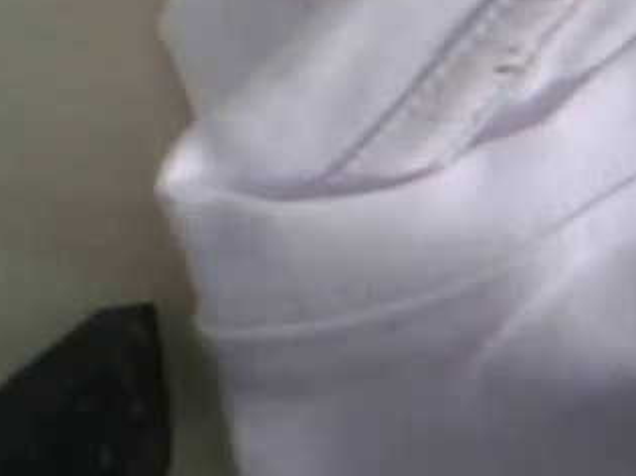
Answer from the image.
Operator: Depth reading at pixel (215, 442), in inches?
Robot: 5.2
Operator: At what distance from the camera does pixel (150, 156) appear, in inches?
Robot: 5.0
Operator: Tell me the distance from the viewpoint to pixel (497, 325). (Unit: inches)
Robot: 4.8
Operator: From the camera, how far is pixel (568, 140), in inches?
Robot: 4.8
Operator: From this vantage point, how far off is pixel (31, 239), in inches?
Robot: 5.0
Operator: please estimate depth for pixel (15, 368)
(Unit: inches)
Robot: 5.1
